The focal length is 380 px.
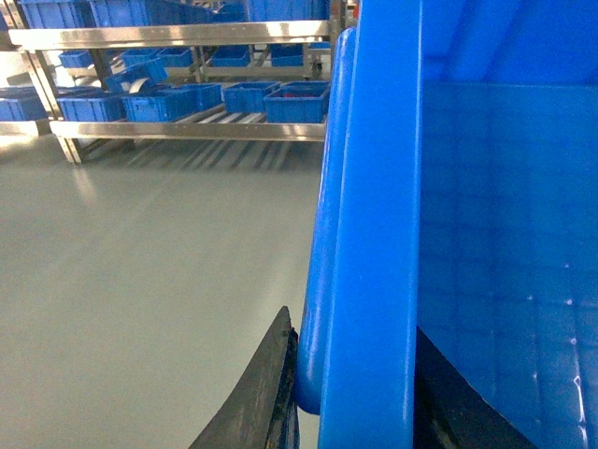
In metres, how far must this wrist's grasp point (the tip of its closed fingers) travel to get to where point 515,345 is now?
0.158

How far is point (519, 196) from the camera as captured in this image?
0.238 meters

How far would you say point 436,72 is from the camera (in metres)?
0.263

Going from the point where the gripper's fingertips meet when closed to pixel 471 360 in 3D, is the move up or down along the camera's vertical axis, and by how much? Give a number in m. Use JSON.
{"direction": "down", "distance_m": 0.049}

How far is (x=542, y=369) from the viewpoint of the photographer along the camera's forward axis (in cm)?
20.4

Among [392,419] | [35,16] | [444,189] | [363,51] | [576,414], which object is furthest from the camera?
[35,16]

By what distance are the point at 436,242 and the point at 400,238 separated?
0.178 metres

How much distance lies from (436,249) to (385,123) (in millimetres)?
172

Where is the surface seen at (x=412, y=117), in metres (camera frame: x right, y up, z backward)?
(0.022, 0.024, -0.079)

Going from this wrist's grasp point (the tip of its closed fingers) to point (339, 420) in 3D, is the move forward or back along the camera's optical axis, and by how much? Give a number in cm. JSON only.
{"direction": "back", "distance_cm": 3.9}

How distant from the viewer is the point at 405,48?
0.282 ft

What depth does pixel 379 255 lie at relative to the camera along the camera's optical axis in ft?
0.228

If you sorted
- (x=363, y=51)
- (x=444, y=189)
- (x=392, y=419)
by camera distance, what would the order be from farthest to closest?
(x=444, y=189) → (x=363, y=51) → (x=392, y=419)

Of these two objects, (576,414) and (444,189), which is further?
(444,189)

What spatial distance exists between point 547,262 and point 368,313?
0.205 metres

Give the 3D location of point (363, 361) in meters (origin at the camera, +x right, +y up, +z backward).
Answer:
(0.009, -0.022, -0.064)

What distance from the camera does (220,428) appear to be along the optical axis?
0.066 metres

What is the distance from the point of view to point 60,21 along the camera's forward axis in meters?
2.087

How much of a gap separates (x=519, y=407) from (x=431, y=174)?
0.473ft

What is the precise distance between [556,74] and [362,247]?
265 millimetres

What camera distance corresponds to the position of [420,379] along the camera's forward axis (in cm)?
7.9

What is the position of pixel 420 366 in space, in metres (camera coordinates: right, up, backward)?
(0.024, -0.029, -0.081)

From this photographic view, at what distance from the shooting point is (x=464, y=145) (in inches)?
9.96

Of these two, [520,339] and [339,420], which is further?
[520,339]

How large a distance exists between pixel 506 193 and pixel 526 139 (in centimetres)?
4.3

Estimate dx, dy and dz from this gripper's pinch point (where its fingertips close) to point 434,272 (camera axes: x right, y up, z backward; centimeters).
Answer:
(6.9, -0.2, -13.0)

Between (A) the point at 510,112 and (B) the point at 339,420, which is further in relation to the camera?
(A) the point at 510,112
